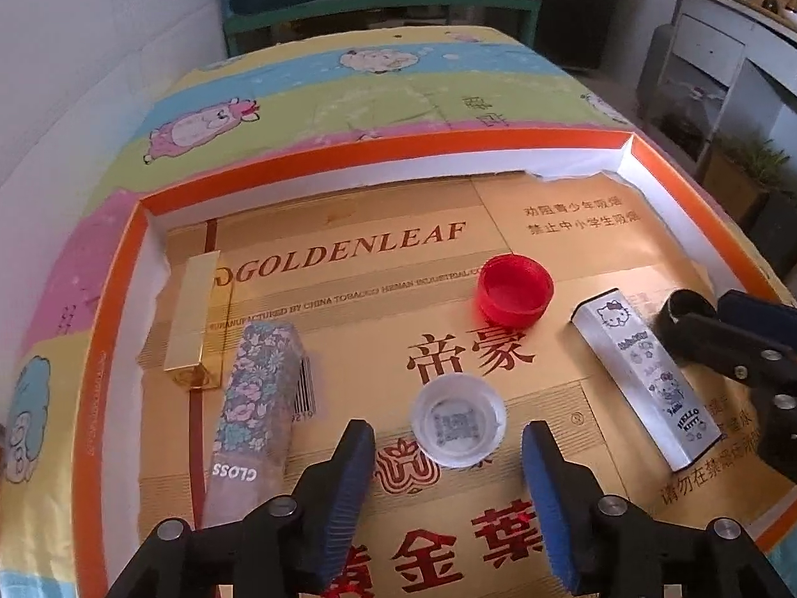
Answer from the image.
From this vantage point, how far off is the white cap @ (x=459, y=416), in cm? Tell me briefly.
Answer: Seen from the camera, the white cap @ (x=459, y=416) lies at a depth of 12.7 centimeters.
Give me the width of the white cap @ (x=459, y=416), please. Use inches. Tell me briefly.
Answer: From the image, the width of the white cap @ (x=459, y=416) is estimated at 1.2 inches.
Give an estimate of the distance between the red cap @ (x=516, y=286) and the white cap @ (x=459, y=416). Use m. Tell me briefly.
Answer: Between the red cap @ (x=516, y=286) and the white cap @ (x=459, y=416), the distance is 0.063 meters.
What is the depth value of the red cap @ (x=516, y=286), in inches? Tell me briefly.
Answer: In camera coordinates, the red cap @ (x=516, y=286) has a depth of 6.4 inches.
